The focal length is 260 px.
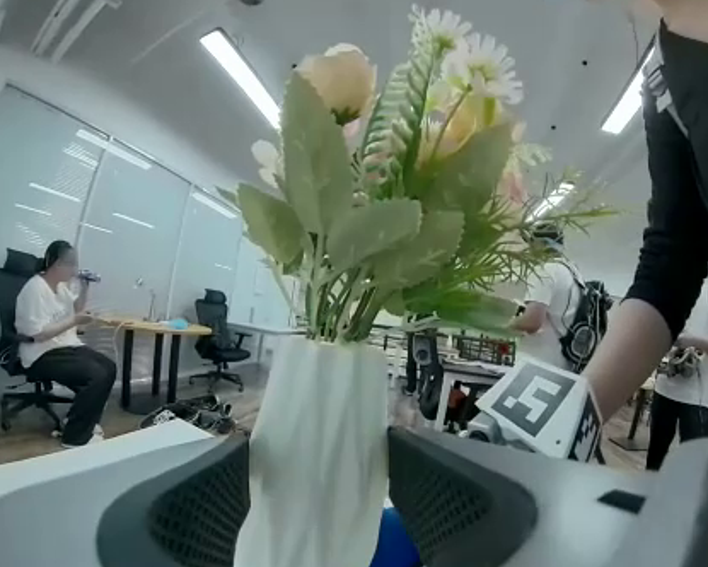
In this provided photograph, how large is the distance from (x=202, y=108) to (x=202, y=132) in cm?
32.5

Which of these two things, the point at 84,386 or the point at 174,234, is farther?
the point at 174,234

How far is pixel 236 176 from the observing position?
142.43 inches

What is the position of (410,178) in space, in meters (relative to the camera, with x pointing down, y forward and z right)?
(-0.041, 0.099, 0.022)

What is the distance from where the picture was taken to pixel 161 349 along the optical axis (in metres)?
2.131

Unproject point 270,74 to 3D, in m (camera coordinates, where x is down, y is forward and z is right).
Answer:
(-2.524, 2.559, -0.899)

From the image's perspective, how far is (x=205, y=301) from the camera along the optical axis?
9.487 ft

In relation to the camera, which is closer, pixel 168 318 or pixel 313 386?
pixel 313 386

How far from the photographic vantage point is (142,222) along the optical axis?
2201 millimetres

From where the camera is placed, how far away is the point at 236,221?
12.241ft

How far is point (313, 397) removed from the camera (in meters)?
0.084

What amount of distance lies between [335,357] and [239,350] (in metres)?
3.337

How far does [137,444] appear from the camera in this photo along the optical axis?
23.8cm

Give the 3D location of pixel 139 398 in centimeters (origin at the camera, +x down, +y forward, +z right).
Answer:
(106.7, 178.0, -201.2)

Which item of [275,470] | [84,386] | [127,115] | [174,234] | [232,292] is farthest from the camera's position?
[232,292]

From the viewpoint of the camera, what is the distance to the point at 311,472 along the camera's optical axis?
79 millimetres

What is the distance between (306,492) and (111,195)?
120.17 inches

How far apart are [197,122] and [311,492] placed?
393.3cm

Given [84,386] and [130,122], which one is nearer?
[84,386]

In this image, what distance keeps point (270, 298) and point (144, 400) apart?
10.269 feet

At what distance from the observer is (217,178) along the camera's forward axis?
324.2 centimetres

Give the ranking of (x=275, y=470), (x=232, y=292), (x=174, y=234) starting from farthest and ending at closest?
(x=232, y=292) > (x=174, y=234) > (x=275, y=470)

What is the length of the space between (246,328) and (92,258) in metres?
2.083
